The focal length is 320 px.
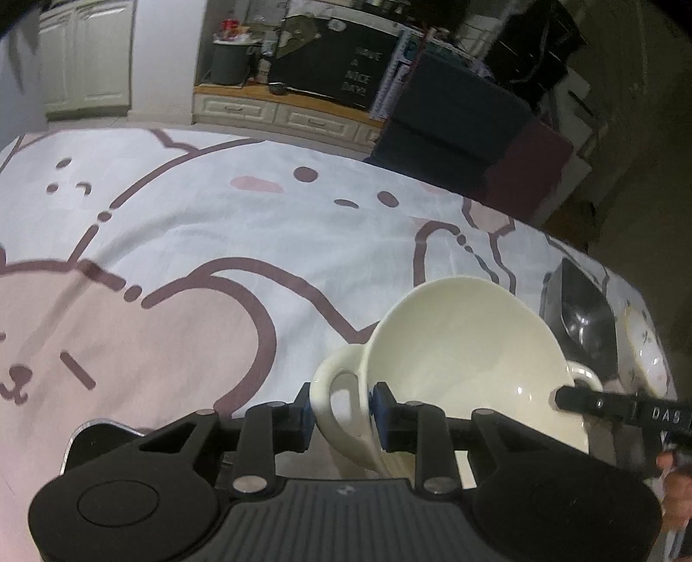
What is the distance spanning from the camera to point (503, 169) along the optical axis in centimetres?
157.1

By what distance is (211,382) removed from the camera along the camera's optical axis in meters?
0.18

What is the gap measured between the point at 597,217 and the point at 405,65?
7.719ft

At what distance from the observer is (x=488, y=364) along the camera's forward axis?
223 millimetres

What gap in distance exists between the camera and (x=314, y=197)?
287 mm

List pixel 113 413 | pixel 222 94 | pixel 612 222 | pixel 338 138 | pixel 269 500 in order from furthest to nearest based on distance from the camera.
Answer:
pixel 612 222 → pixel 338 138 → pixel 222 94 → pixel 113 413 → pixel 269 500

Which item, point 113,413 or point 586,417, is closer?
point 113,413

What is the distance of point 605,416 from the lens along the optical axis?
160mm

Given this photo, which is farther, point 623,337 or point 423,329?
point 623,337

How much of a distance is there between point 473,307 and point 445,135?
0.87 m

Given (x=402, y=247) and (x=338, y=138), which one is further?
(x=338, y=138)

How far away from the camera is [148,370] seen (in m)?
0.17

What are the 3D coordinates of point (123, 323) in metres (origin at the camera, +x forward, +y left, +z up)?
(0.174, 0.143, -0.004)

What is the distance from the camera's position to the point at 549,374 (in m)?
0.21

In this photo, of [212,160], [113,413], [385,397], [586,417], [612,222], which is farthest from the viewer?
[612,222]

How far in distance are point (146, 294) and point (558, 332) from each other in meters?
0.34

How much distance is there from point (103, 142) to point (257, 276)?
10.66 inches

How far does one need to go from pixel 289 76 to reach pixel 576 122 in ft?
5.88

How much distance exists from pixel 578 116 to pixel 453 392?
7.343 ft

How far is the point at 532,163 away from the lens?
1.54 metres

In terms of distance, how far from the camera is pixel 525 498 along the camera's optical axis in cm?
5.0

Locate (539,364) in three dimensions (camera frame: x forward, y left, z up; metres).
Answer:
(0.214, -0.149, -0.037)

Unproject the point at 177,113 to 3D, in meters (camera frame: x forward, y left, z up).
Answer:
(1.452, 0.993, 1.202)
